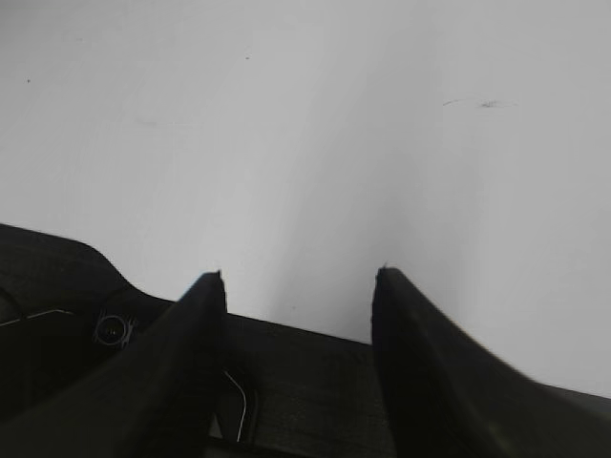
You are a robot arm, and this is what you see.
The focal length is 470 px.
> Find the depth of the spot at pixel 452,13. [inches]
approx. 13.7in
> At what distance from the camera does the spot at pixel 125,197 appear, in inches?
approx. 12.4in
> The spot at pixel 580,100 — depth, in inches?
approx. 13.4in
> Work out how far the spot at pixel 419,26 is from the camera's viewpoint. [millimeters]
approx. 344mm
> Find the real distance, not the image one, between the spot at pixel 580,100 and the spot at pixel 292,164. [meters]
approx. 0.213m
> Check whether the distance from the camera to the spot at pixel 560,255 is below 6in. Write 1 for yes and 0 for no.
0
